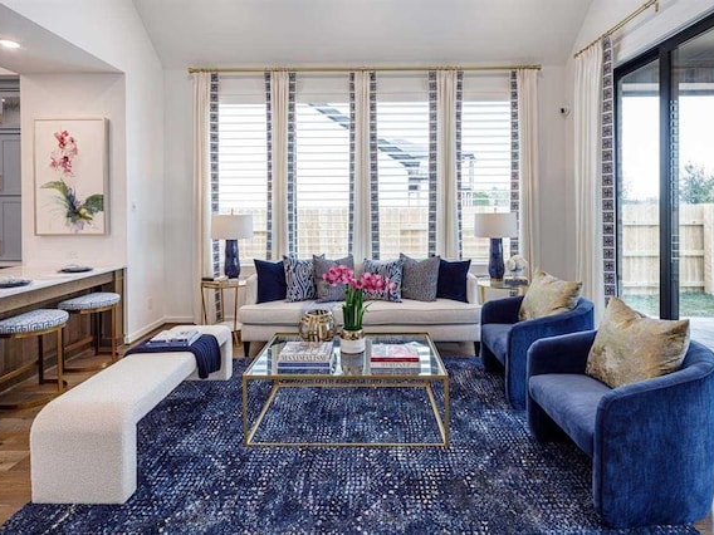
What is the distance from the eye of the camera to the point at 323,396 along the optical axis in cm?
354

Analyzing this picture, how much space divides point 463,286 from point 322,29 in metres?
3.21

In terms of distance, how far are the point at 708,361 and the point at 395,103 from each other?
4482 mm

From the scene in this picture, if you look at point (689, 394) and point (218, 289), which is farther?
point (218, 289)

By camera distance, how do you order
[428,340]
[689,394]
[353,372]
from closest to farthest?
[689,394] → [353,372] → [428,340]

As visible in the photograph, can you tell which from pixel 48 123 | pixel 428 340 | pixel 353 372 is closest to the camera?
pixel 353 372

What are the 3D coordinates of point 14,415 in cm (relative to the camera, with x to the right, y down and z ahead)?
(-231, 100, 329)

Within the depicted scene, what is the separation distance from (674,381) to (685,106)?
281 cm

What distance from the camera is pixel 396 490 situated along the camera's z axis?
7.53 feet

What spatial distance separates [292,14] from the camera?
5.22 m

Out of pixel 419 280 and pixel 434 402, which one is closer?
pixel 434 402

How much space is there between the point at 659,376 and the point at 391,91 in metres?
4.49

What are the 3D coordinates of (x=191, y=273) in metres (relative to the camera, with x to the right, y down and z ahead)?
(-2.01, 0.07, 5.93)

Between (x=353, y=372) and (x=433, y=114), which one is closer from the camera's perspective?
(x=353, y=372)

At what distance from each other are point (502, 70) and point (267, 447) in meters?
4.92

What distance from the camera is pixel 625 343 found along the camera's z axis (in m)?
2.37

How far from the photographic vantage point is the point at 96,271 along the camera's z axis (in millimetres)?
4410

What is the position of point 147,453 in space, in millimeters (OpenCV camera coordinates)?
(-1159, 1034, 2699)

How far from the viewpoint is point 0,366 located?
12.0ft

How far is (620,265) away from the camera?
15.6ft

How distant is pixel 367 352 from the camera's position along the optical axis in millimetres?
3232

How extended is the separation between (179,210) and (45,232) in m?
1.42

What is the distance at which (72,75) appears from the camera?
490 cm
